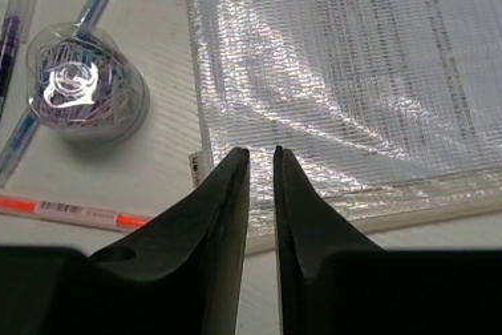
Input: Left or right of the gripper: the orange pen seen at (39, 209)?
Output: Left, I think.
Input: How far must I push the gripper forward so the fingertips line up with the orange pen seen at (39, 209)? Use m. No need to be exact.
Output: It's 0.06 m.
